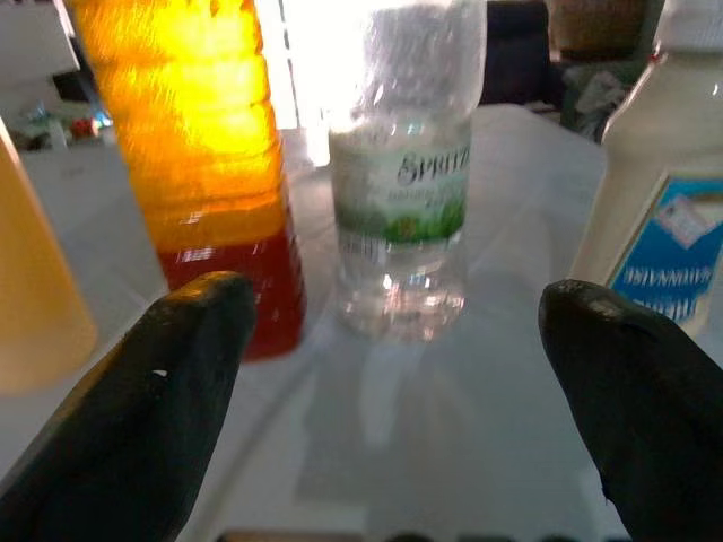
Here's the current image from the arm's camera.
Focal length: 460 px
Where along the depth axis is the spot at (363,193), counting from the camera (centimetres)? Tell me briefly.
In camera coordinates, the spot at (363,193) has a depth of 20.4 cm.
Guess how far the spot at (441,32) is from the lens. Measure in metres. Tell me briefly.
The spot at (441,32) sits 0.175 m from the camera.
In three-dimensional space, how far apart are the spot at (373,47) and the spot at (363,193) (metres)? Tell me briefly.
The distance from the spot at (373,47) to the spot at (363,193) is 0.059 m.
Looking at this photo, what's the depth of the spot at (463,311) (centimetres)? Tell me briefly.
Measured from the camera, the spot at (463,311) is 24.4 cm away.
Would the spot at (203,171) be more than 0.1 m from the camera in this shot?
yes
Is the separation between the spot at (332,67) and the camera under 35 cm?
yes
